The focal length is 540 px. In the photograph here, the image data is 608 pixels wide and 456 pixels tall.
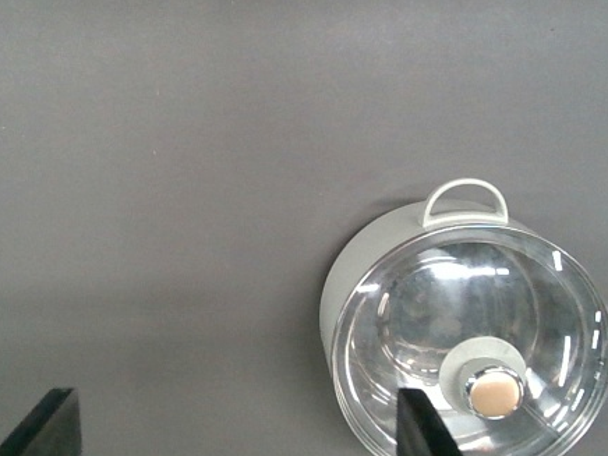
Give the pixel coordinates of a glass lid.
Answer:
[469,356]

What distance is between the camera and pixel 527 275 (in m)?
0.540

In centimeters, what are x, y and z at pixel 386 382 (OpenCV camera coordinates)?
(8.3, 15.6, 55.6)

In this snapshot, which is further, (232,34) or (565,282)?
(232,34)

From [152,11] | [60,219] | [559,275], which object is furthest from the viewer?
[60,219]

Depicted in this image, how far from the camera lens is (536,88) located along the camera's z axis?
564mm

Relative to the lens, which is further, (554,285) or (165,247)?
(165,247)

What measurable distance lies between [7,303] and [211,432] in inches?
10.86

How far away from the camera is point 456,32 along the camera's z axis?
1.803 feet

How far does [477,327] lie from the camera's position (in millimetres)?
581

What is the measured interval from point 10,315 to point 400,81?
499 mm

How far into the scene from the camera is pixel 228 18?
53.7 cm

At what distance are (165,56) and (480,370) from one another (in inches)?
16.30

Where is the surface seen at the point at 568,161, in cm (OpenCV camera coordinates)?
(27.4, -7.0, 58.0)

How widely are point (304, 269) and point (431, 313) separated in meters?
0.141

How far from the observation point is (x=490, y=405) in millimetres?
423

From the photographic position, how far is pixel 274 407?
62.2 centimetres

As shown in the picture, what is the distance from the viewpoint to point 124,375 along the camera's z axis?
23.89 inches
